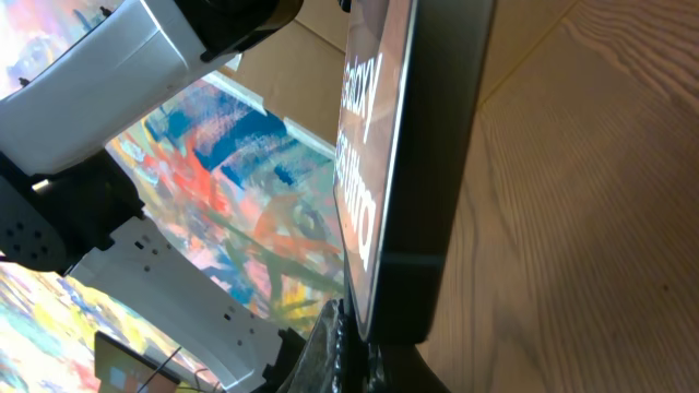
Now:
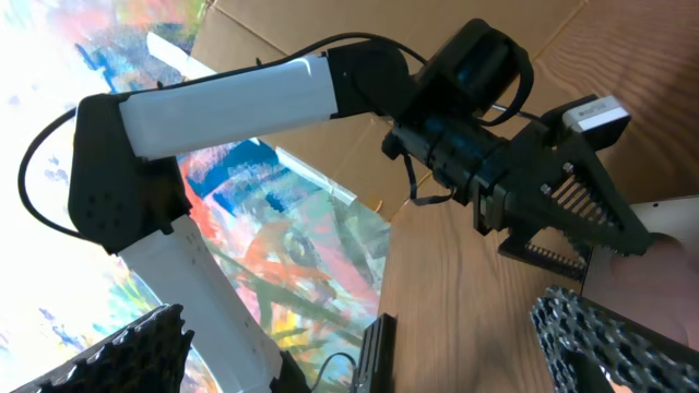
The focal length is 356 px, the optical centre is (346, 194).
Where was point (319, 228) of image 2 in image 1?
[328, 201]
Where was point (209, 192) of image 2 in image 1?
[216, 165]
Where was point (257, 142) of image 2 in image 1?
[264, 112]
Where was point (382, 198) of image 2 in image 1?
hidden
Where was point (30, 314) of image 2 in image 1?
[49, 285]
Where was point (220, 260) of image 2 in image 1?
[229, 233]
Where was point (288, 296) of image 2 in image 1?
[299, 269]
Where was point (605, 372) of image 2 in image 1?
on the gripper
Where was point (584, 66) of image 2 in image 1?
[621, 22]
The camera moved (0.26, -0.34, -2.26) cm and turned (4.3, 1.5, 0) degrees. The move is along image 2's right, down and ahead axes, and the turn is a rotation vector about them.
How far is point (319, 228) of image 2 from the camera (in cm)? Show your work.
Match in image 1: (328, 201)
Lens distortion: small
Corrected for the turn = (328, 201) rotated by (-4.3, -1.5, 0) degrees = (319, 228)
Parallax in x = 319 - 319 = 0 px, too small to triangulate
Depth by eye ≈ 99.5 cm
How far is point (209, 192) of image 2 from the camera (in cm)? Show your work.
Match in image 1: (216, 165)
Lens distortion: small
Corrected for the turn = (216, 165) rotated by (-4.3, -1.5, 0) degrees = (206, 192)
Parallax in x = 206 - 209 = -3 px, too small to triangulate
Depth by eye ≈ 101.0 cm
